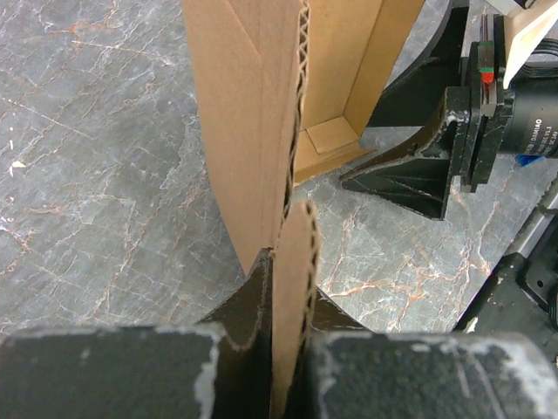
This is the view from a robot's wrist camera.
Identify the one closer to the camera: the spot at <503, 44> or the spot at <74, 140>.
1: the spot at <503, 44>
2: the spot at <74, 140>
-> 1: the spot at <503, 44>
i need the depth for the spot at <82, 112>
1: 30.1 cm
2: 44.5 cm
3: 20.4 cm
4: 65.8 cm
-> 1: 30.1 cm
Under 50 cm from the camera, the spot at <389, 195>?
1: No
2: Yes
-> 2: Yes
